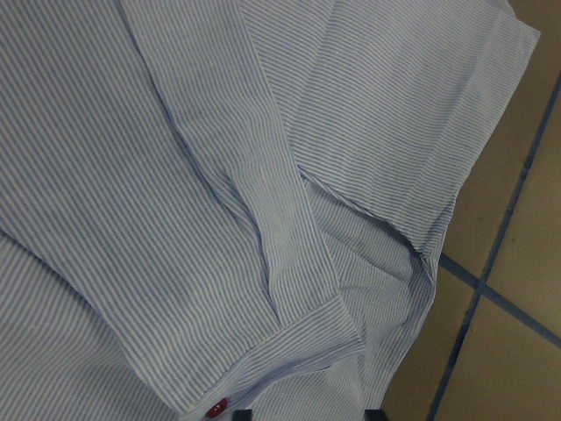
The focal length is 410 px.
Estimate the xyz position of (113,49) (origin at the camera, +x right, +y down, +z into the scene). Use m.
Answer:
(-0.080, -0.078, 0.194)

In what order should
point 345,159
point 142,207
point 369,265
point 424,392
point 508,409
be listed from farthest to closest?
point 508,409 > point 424,392 > point 369,265 > point 345,159 > point 142,207

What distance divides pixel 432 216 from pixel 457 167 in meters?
0.04

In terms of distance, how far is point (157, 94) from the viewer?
20.7cm

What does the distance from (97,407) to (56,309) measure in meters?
0.06

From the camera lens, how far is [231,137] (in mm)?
227

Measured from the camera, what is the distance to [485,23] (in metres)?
0.33

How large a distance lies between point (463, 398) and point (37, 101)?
1.268 ft

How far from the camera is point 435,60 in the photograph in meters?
0.31

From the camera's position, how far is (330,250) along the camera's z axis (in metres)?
0.27

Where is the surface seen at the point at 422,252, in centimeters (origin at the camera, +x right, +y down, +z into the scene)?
(10.7, 3.0, 31.0)

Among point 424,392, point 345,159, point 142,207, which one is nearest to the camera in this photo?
point 142,207

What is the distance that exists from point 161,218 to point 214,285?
4.7cm

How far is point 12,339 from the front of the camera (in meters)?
0.18

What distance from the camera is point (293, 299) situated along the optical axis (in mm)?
255

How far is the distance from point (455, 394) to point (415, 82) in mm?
263

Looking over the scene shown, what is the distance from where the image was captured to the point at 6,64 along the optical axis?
174mm

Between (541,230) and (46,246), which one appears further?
(541,230)

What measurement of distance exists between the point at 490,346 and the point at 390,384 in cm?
12.5

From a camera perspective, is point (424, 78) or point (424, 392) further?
point (424, 392)

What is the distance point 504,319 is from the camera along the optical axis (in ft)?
1.25

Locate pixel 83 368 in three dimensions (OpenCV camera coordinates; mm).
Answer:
(-95, 75, 196)

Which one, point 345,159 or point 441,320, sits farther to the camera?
point 441,320
